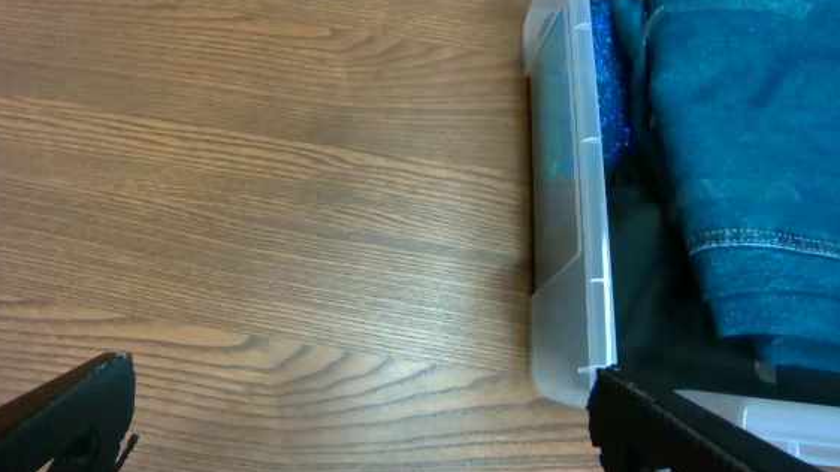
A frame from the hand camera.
[request] How far should you strafe to line up with the blue cloth at [739, 60] (cm)? Number only. Use signs: + is right.
[reply] +24.6
[request] Along the direction of approach, how far does the blue cloth at [739, 60] lie ahead of the tips (cm)? Number only.
[reply] 25.8
[request] In the gripper's own coordinates, how far up or down is the blue cloth at [739, 60] from its approach axis (cm)? Number only. Use signs: + is down.
[reply] -2.2
